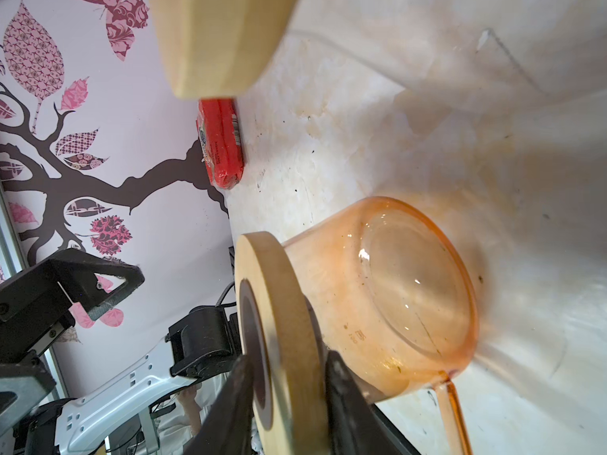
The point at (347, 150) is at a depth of 19.9 centimeters.
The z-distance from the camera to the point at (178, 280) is 68.0 centimeters.
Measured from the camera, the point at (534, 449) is 13.0 centimeters away.
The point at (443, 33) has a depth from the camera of 12.1 centimeters.
